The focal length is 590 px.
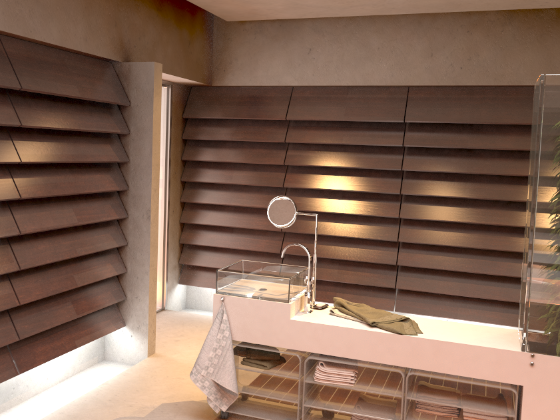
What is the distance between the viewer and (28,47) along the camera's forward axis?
10.6 ft

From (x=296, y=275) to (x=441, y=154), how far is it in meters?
2.10

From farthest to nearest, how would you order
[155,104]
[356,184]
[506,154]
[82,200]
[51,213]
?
1. [356,184]
2. [506,154]
3. [155,104]
4. [82,200]
5. [51,213]

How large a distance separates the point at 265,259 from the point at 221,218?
1.75ft

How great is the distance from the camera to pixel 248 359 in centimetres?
312

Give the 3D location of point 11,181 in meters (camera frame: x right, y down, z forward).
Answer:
(-1.40, -0.15, 3.08)

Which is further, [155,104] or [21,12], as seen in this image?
[155,104]

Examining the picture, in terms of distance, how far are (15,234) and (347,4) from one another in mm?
2668

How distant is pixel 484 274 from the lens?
4.59m

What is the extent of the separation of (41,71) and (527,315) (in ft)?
9.08

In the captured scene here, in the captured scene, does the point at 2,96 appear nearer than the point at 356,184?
Yes

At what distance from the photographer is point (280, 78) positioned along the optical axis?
500 cm

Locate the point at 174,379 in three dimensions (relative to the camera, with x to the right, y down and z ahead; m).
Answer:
(-0.66, 1.05, 3.72)

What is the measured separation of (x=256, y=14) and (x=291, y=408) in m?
2.94

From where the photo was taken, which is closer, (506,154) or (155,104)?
(155,104)

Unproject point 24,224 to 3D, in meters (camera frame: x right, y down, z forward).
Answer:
(-1.36, 0.08, 3.16)

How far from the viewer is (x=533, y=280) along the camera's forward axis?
8.42 ft

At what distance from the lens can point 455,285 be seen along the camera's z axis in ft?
15.2

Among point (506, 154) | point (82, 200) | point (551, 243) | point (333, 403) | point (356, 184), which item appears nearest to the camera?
point (551, 243)

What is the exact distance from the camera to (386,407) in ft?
9.76

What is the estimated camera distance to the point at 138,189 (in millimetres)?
3987

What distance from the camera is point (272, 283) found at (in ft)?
9.80

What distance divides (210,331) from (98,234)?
121cm
